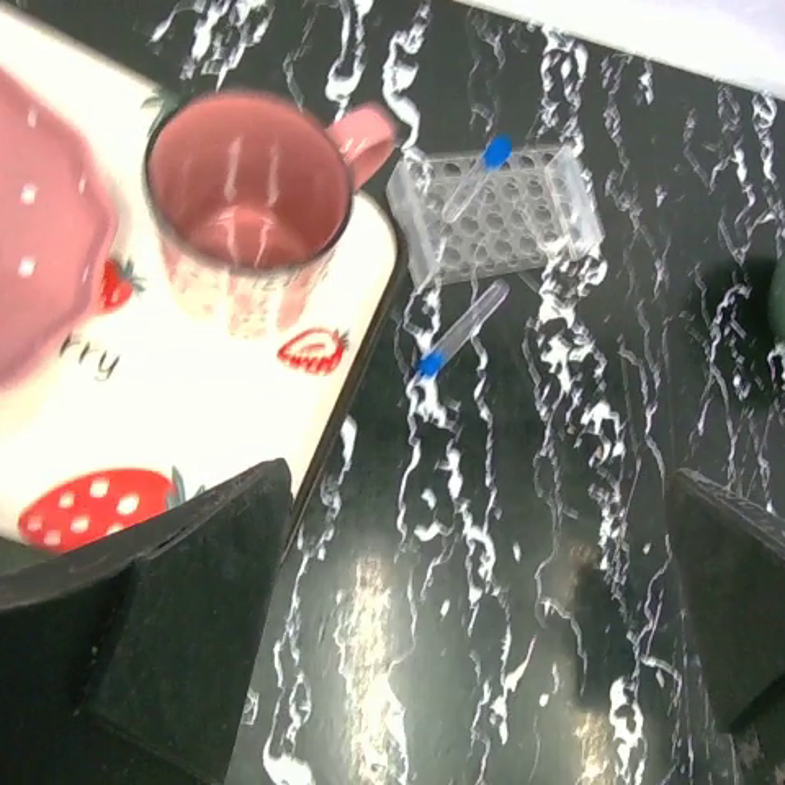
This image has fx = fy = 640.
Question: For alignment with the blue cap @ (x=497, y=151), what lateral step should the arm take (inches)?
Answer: 0.2 inches right

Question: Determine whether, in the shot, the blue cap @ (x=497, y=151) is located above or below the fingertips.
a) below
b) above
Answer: b

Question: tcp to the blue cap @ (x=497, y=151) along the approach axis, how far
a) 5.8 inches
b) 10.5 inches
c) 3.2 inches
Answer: b

